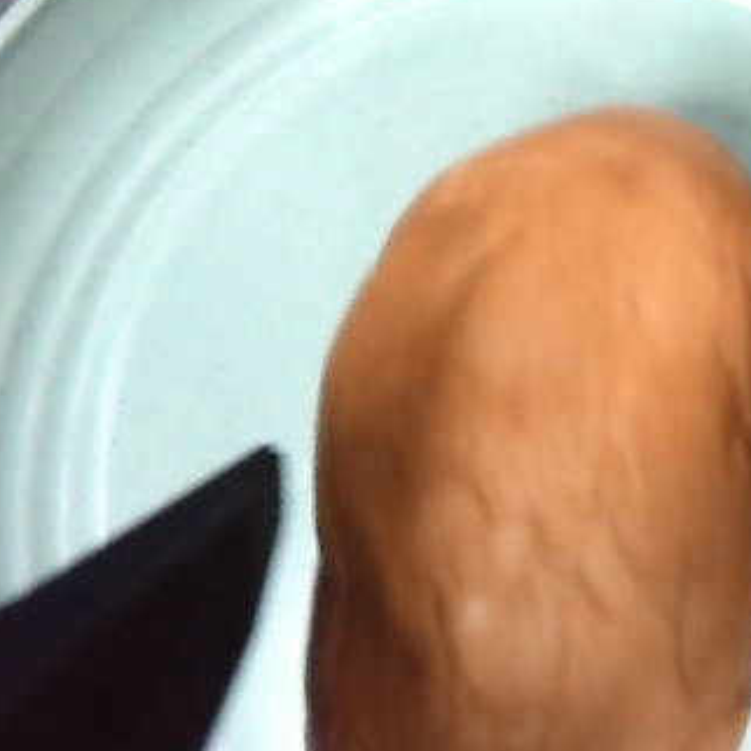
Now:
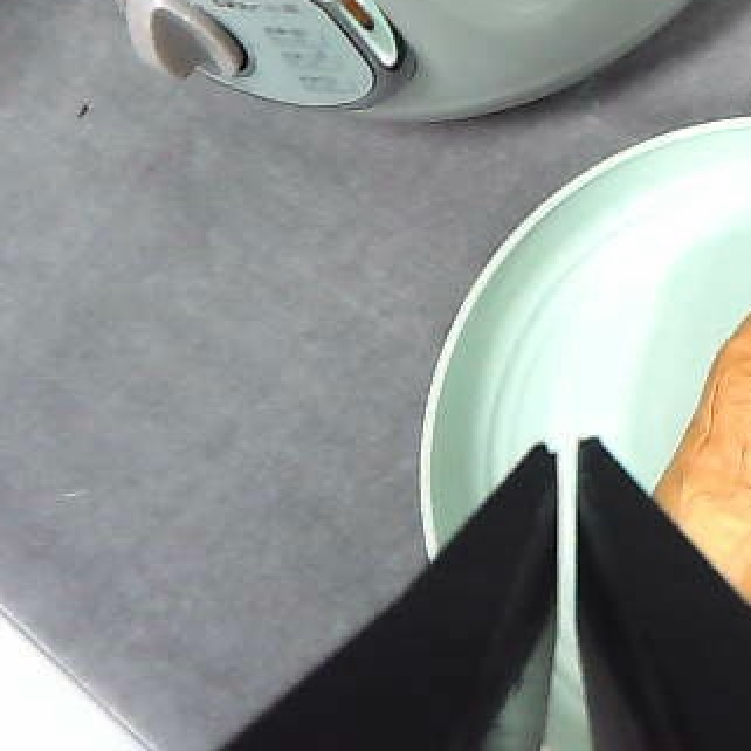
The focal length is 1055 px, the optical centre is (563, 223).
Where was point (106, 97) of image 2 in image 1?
out of view
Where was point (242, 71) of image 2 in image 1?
out of view
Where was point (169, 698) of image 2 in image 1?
out of view
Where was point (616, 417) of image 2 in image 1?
hidden
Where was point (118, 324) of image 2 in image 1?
out of view
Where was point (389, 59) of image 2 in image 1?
out of view
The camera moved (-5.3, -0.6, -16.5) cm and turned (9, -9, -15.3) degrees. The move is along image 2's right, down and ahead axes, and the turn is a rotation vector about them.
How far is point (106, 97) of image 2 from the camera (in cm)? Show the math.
Same point in image 1: out of view, so can't triangulate
Depth by eye ≈ 41.7 cm
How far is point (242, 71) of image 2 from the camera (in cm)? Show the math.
Same point in image 1: out of view, so can't triangulate
Depth by eye ≈ 31.9 cm
